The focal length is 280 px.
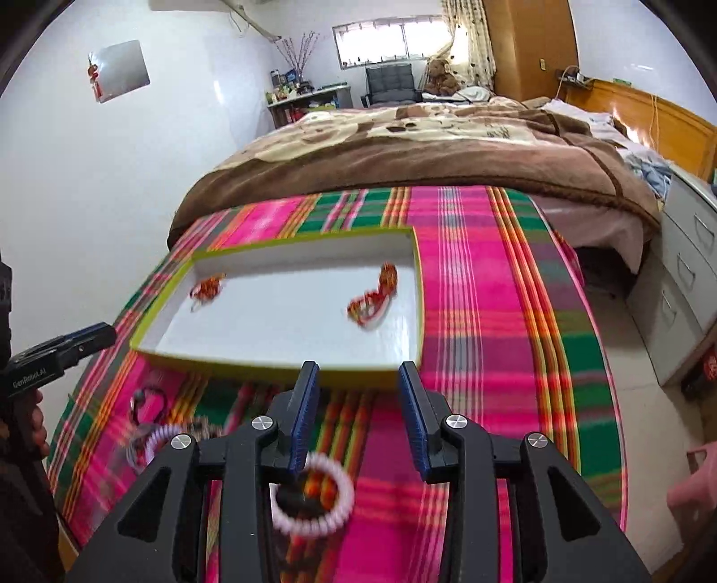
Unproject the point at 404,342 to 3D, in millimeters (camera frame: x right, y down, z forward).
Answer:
(36, 31, 203)

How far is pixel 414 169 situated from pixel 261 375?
639mm

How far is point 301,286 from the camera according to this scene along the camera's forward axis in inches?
10.62

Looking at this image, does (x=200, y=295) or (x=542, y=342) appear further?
(x=200, y=295)

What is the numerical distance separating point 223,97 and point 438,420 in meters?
2.475

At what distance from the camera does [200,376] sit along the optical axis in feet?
0.699

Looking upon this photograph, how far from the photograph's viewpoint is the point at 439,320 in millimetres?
213

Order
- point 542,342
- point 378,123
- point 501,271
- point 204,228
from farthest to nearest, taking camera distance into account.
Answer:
point 378,123, point 204,228, point 501,271, point 542,342

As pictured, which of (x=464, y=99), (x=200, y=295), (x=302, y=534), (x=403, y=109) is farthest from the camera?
(x=464, y=99)

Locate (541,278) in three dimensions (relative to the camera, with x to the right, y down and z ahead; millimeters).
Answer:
(175, -21, 218)

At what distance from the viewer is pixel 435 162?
638mm

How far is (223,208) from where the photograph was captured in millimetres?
755

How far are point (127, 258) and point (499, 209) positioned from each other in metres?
1.653

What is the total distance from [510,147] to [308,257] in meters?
0.766

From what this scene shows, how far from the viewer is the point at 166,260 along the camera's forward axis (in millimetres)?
394

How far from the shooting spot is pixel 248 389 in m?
0.198

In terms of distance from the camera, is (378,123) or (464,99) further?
(464,99)

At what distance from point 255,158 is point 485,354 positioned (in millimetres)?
946

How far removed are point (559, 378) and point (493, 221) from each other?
208 mm

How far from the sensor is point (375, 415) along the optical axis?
0.551 ft

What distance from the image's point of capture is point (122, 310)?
32.2cm

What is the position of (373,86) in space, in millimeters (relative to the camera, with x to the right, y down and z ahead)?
(167, -2084, 2088)

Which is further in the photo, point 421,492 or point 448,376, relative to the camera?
point 448,376
